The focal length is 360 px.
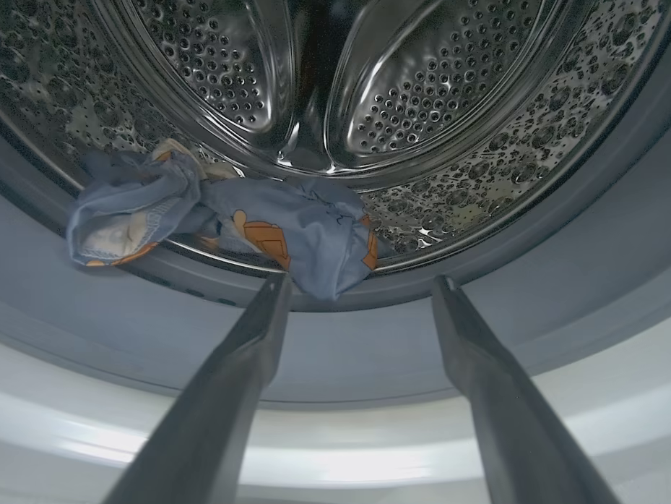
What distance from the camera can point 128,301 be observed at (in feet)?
0.696

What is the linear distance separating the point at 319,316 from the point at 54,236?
0.154 meters

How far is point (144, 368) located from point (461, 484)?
0.627ft

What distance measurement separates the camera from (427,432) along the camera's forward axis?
20.9 cm

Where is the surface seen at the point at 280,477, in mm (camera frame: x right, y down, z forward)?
(-36, 150, 240)

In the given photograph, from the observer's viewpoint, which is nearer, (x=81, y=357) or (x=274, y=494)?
(x=81, y=357)

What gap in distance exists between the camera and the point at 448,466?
8.25 inches

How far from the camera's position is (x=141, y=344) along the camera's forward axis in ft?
0.662

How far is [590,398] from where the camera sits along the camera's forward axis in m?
0.157

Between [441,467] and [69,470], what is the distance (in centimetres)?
23.3

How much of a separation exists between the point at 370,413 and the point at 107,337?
0.146 m

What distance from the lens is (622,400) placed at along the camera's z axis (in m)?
0.153

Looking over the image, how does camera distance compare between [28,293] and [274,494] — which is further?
[274,494]

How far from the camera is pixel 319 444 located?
9.20 inches

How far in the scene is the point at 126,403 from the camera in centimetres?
20.9

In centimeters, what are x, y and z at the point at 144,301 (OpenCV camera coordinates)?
(-11.0, 2.9, 21.7)

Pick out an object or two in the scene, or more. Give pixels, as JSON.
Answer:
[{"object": "clothes", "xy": [289, 225]}]
